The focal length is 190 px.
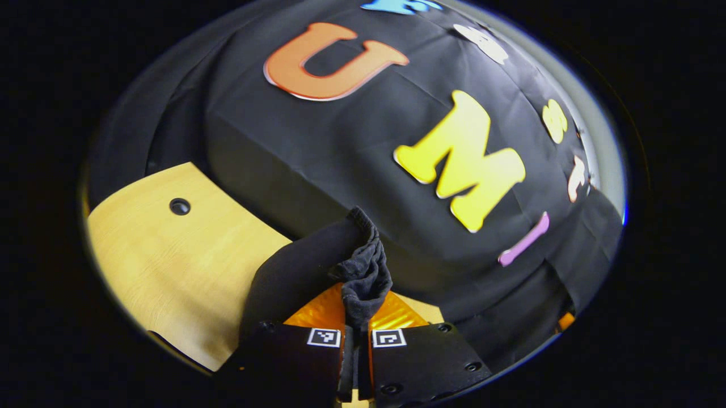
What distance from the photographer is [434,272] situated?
52.6 centimetres

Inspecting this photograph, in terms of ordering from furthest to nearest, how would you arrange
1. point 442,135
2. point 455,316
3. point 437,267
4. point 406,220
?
point 455,316 → point 437,267 → point 406,220 → point 442,135

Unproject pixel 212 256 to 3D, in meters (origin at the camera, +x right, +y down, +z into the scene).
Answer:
(-0.280, 0.105, 0.242)

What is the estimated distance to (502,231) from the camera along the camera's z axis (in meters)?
0.472

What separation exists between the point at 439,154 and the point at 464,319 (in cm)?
85.1

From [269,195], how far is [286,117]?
8.16 inches

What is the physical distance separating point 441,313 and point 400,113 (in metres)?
0.854

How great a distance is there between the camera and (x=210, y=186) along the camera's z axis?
36.7cm

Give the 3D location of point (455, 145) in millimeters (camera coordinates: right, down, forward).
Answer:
(218, -166, 363)

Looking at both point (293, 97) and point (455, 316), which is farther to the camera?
point (455, 316)

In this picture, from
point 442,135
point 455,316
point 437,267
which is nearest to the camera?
point 442,135

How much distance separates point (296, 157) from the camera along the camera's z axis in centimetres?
36.0

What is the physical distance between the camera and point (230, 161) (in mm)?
350

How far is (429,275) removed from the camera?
0.531 metres

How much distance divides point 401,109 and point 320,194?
282 millimetres

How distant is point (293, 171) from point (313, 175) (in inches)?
1.86

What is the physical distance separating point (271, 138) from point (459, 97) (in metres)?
0.453

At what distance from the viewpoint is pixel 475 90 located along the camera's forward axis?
30.2cm

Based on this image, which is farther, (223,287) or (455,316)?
(455,316)

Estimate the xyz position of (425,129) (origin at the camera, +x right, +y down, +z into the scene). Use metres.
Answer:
(0.139, -0.197, 0.351)

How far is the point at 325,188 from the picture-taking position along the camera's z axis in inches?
15.36

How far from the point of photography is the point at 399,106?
0.329 m

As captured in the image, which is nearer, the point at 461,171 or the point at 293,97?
the point at 293,97
